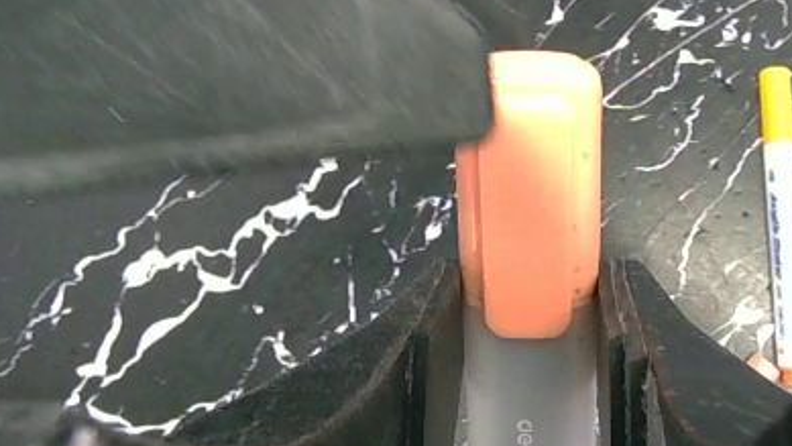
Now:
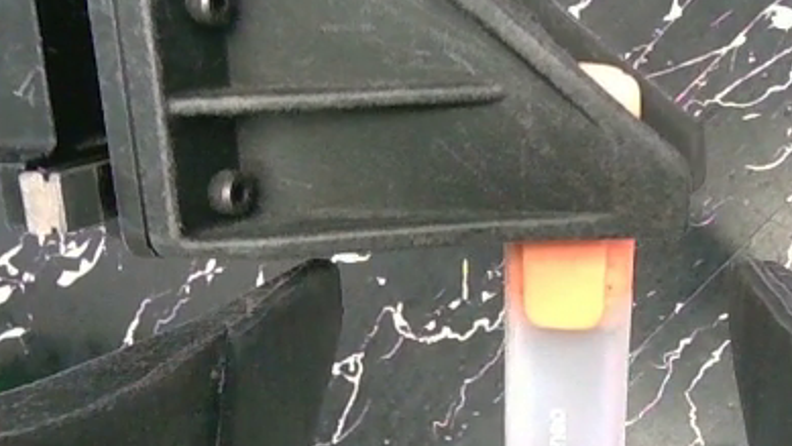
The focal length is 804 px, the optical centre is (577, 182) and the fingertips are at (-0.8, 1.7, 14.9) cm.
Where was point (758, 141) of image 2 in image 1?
[647, 142]
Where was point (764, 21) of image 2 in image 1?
[646, 23]
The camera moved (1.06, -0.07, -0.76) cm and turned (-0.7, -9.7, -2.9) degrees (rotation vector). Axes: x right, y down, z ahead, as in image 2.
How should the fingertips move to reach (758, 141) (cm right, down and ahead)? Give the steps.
In image 1: (647, 142)
Lens distortion: small
With the camera's turn undone = (647, 142) rotated by (0.7, 9.7, 2.9) degrees = (790, 138)
Disparity in x = 790 - 758 = 32 px
Pixels from centre = 790 - 577 = 213 px
Depth = (focal length · move right - pixels from centre · move ahead) / disparity = (804 · 1.06 - 213 · (-0.76)) / 32 = (852.24 - (-161.88)) / 32 = 1014.12 / 32 = 31.7 cm
Right of the camera = (x - centre x) · depth / focal length = (758 - 577) · 31.7 / 804 = 7.1 cm
Down from the camera = (y - centre y) · depth / focal length = (141 - 182) · 31.7 / 804 = -1.6 cm
From the fingertips = (right, down, depth) - fingertips = (7.1, -1.6, 31.7) - (-0.8, 1.7, 14.9) = (7.9, -3.3, 16.8) cm
Between the fingers? no
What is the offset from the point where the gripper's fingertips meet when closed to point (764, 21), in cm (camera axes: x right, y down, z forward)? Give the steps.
In image 1: (646, 23)
Lens distortion: small
With the camera's turn undone = (646, 23) rotated by (0.7, 9.7, 2.9) degrees = (795, 15)
Disparity in x = 795 - 764 = 31 px
Pixels from centre = 795 - 577 = 218 px
Depth = (focal length · move right - pixels from centre · move ahead) / disparity = (804 · 1.06 - 218 · (-0.76)) / 31 = (852.24 - (-165.68)) / 31 = 1017.92 / 31 = 32.8 cm
Right of the camera = (x - centre x) · depth / focal length = (764 - 577) · 32.8 / 804 = 7.6 cm
Down from the camera = (y - centre y) · depth / focal length = (21 - 182) · 32.8 / 804 = -6.6 cm
From the fingertips = (right, down, depth) - fingertips = (7.6, -6.6, 32.8) - (-0.8, 1.7, 14.9) = (8.4, -8.3, 17.9) cm
Between the fingers? no
